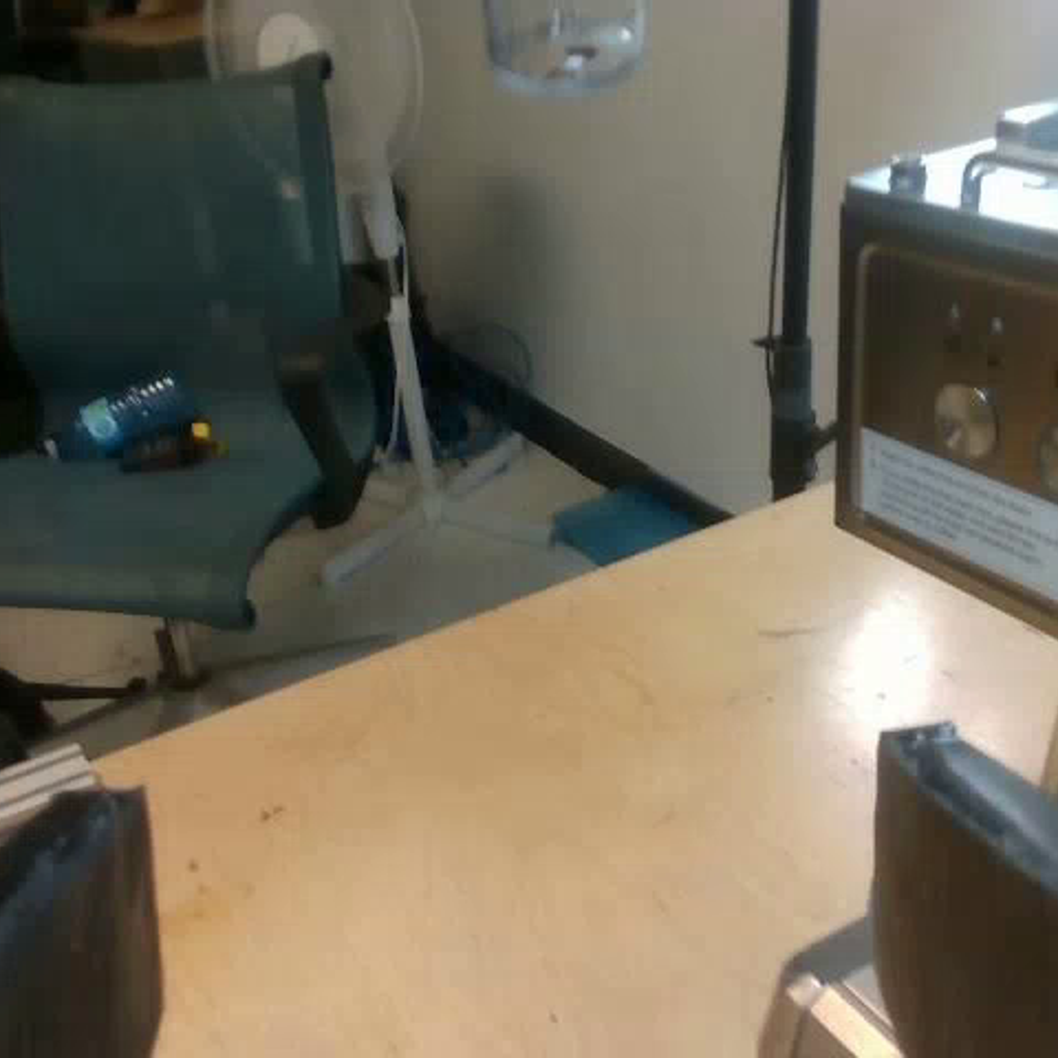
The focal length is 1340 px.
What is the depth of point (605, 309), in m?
2.34
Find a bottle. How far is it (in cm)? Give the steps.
Location: (111, 424)
Edge pixels: (48, 451), (188, 394)
Apparent span = √((188 - 48)² + (451 - 394)²) = 151 px
Real span ≈ 19.0 cm
Depth = focal length × real span / apparent span = 1340 × 19.0 / 151 = 168.6 cm
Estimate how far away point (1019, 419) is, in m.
0.31
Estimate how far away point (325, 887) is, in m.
0.61
